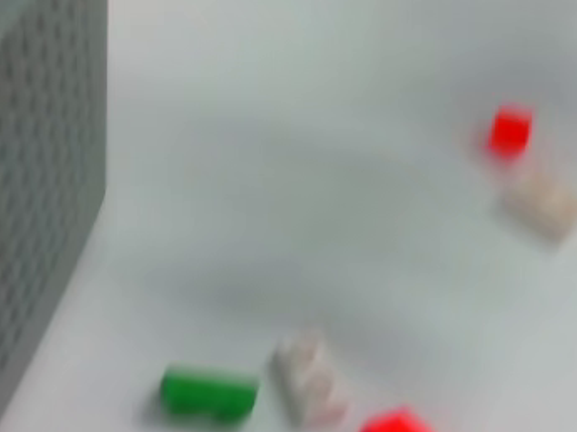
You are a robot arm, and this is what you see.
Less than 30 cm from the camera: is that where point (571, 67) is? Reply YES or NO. NO
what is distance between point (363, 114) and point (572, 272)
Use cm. The distance is about 11.4 cm.
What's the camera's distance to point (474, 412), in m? The camera is 0.357 m from point (474, 412).
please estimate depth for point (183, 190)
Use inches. Depth: 16.2 in.
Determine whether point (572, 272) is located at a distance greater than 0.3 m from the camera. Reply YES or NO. YES
